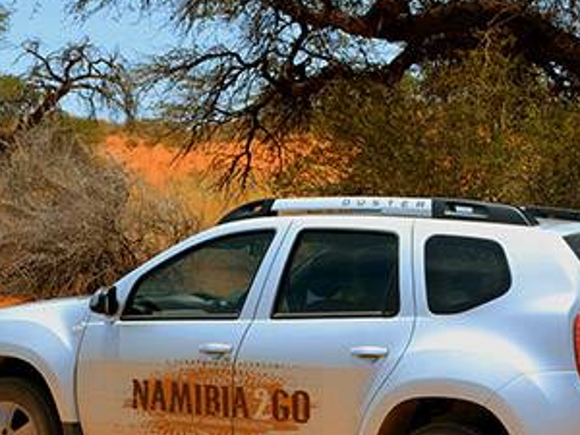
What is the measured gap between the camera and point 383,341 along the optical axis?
26.8 feet

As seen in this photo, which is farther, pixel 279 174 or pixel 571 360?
pixel 279 174

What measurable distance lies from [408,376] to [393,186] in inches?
258

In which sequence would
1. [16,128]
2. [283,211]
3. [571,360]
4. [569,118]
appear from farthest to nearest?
[16,128]
[569,118]
[283,211]
[571,360]

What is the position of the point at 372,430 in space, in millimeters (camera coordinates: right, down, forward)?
(412, 1067, 8078)

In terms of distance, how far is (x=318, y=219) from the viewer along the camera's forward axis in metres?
8.83

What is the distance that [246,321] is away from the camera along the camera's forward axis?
8.72 metres

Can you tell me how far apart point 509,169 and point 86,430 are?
579 cm

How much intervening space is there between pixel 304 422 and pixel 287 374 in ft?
0.89

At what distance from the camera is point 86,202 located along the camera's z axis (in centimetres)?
2357

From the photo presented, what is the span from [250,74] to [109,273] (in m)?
5.78

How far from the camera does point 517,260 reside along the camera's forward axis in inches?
314

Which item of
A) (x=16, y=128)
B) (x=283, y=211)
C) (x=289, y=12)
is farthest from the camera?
(x=16, y=128)

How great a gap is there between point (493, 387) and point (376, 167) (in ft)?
23.4

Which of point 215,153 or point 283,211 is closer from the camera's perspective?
point 283,211

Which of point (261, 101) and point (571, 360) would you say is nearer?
point (571, 360)

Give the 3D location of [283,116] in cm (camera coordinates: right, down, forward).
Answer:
(-7, -113, 1828)

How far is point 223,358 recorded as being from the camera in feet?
28.5

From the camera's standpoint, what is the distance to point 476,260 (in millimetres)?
8151

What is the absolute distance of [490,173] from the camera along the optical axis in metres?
14.0

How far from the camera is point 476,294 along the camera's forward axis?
804 cm

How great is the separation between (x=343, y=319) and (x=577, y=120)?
6286 millimetres

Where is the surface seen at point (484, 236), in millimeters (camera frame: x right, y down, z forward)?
(990, 99, 8179)
